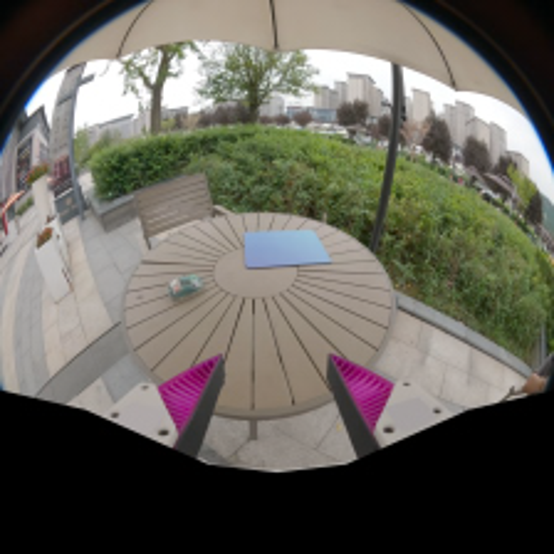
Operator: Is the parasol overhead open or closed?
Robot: It is open.
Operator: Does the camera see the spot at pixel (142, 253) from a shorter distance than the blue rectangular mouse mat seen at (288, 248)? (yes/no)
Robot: no
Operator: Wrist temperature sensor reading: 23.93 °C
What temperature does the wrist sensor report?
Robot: 23.93 °C
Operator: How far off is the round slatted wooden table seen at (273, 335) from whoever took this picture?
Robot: It's about 44.8 cm away.
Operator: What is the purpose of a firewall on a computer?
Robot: A firewall monitors network traffic and blocks connections that are not permitted.
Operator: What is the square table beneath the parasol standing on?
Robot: The table is round rather than square, and it stands on a paved surface.
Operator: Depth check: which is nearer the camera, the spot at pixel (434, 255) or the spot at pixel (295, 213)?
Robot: The spot at pixel (434, 255) is nearer.
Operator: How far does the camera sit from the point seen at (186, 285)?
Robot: 52.2 cm, roughly.
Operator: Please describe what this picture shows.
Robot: The picture shows an outdoor patio with a round slatted table holding a flat blue rectangular item and a small greenish object, with a gripper in the foreground and hedges, trees and tall buildings beyond.
